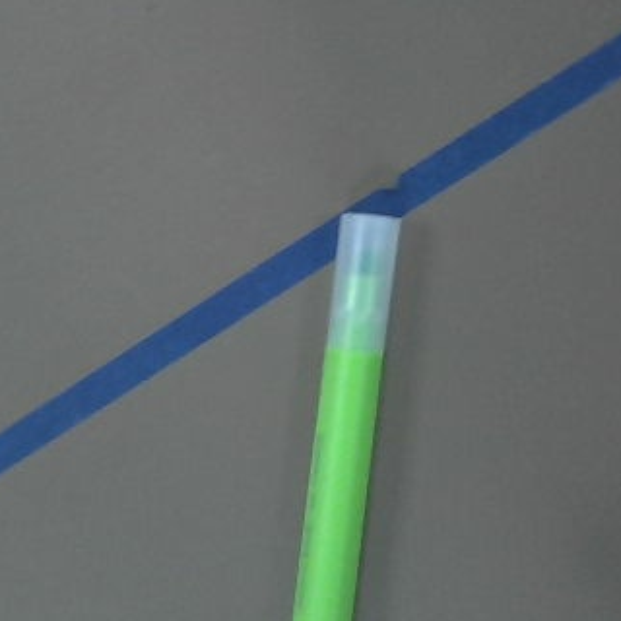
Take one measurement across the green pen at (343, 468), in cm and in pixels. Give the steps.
Actual span: about 1.5 cm
Opposite edges: (312, 465), (368, 472)
Span in the image = sqrt((368 - 312)^2 + (472 - 465)^2) = 56 px
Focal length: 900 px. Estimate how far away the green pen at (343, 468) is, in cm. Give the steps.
Depth = focal length * actual span / span in the image = 900 * 1.5 / 56 = 24.1 cm
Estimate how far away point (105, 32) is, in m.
0.26
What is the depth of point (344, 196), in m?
0.25
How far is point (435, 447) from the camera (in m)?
0.25
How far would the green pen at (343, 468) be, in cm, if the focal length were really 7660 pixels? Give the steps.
Depth = focal length * actual span / span in the image = 7660 * 1.5 / 56 = 205.2 cm
